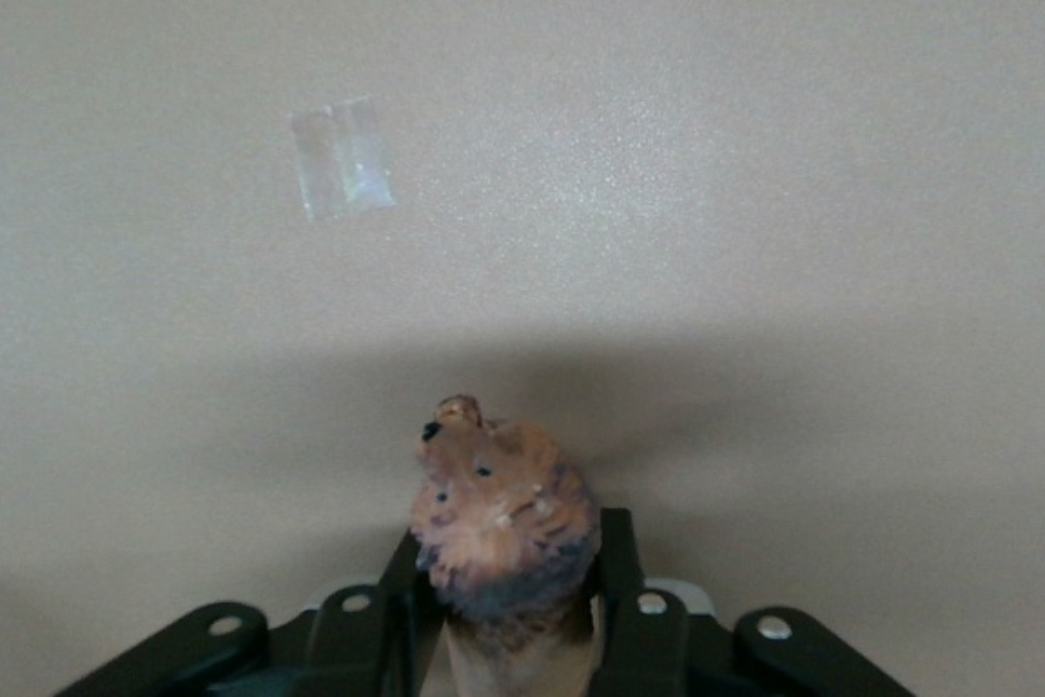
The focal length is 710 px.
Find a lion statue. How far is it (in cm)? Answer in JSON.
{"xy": [501, 518], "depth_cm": 11.3}
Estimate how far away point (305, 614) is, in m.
0.123
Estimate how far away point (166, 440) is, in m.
0.181
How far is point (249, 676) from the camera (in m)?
0.105
